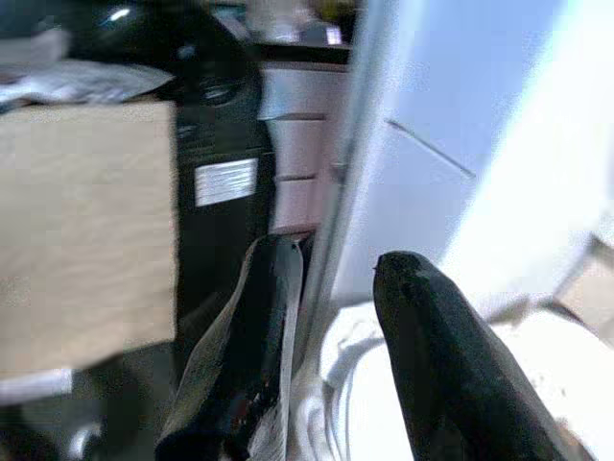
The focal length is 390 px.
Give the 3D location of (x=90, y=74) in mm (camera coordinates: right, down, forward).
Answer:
(-186, -133, 337)

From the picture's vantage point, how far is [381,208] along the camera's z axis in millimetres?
391

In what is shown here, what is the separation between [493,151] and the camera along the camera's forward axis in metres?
0.27

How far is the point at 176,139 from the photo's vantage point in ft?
1.20

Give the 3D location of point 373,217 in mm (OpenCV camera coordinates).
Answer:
(73, -9, 405)

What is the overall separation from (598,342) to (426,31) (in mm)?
305

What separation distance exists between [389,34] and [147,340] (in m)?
0.42

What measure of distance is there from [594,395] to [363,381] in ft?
0.67

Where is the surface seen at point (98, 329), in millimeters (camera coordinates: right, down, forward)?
(-227, 115, 426)

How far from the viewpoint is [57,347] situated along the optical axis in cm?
41.3

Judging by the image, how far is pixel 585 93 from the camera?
0.25 metres

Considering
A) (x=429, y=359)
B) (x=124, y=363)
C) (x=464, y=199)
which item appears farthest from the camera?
(x=124, y=363)

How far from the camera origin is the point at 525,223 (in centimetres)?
32.3

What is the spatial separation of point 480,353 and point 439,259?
279mm

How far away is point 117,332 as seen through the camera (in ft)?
1.44

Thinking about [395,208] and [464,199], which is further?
[395,208]

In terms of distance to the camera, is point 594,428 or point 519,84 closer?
point 519,84

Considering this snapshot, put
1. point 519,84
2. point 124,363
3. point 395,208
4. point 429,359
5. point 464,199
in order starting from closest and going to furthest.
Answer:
point 429,359 < point 519,84 < point 464,199 < point 395,208 < point 124,363

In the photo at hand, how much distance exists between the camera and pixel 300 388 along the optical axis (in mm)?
324

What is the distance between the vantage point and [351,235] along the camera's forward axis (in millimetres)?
440

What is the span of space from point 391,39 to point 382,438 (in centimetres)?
31.2

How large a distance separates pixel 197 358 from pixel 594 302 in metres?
0.49

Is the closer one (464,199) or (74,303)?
(464,199)
